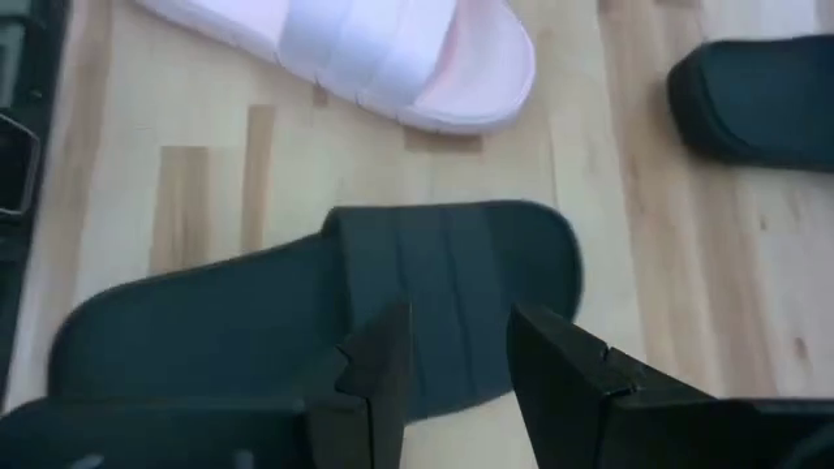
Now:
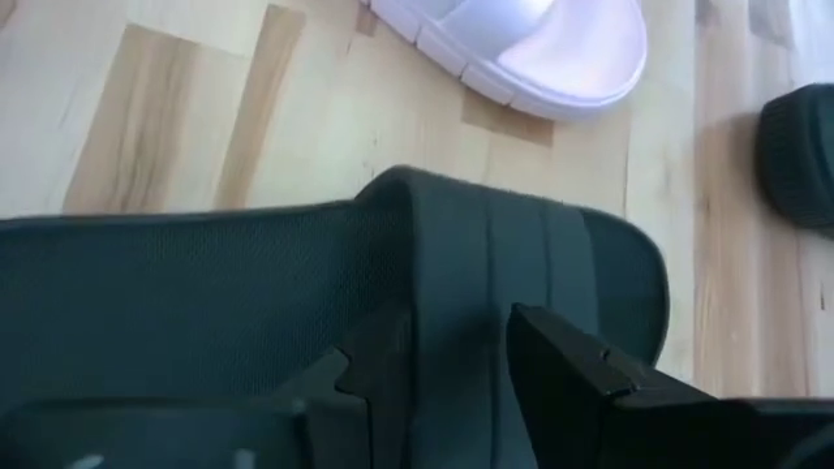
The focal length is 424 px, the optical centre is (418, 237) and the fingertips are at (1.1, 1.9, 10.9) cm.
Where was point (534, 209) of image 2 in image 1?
[436, 215]
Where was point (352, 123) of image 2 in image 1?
[324, 173]
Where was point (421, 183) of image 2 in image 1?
[346, 217]
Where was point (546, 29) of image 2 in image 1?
[452, 65]
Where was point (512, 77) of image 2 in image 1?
[431, 114]
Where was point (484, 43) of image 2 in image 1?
[401, 95]
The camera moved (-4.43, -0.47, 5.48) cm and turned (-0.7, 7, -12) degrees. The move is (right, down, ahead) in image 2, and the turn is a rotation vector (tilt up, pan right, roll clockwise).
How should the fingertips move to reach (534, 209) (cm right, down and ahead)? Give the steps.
In image 1: (436, 215)
Lens distortion: small
Without the rotation = (436, 215) rotated by (0.7, -7, 12) degrees = (389, 209)
Disparity in x = 389 − 534 = -145 px
Pixels from centre = 389 − 418 = -29 px
Depth = (focal length × move right − pixels from centre × move ahead) / disparity = (424 × (-4.43) − (-29) × 5.48) / (-145) = (-1878.32 − (-158.92)) / (-145) = -1719.4 / (-145) = 11.9 cm
Right of the camera = (x − centre x) × depth / focal length = (534 − 418) × 11.9 / 424 = 3.3 cm
Down from the camera = (y − centre y) × depth / focal length = (209 − 237) × 11.9 / 424 = -0.8 cm
Offset = (right, down, depth) − fingertips = (3.3, -0.8, 11.9) − (1.1, 1.9, 10.9) = (2.2, -2.7, 1.0) cm
Would closing now pinch that exact spot? no
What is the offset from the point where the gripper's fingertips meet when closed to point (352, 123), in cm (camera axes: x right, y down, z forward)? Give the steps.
In image 1: (324, 173)
Lens distortion: small
Without the rotation = (324, 173) rotated by (0.7, -7, 12) degrees = (285, 141)
Disparity in x = 285 − 352 = -67 px
Pixels from centre = 285 − 418 = -133 px
Depth = (focal length × move right − pixels from centre × move ahead) / disparity = (424 × (-4.43) − (-133) × 5.48) / (-67) = (-1878.32 − (-728.84)) / (-67) = -1149.48 / (-67) = 17.2 cm
Right of the camera = (x − centre x) × depth / focal length = (352 − 418) × 17.2 / 424 = -2.7 cm
Down from the camera = (y − centre y) × depth / focal length = (123 − 237) × 17.2 / 424 = -4.6 cm
Offset = (right, down, depth) − fingertips = (-2.7, -4.6, 17.2) − (1.1, 1.9, 10.9) = (-3.8, -6.5, 6.3) cm
Would closing now pinch that exact spot? no
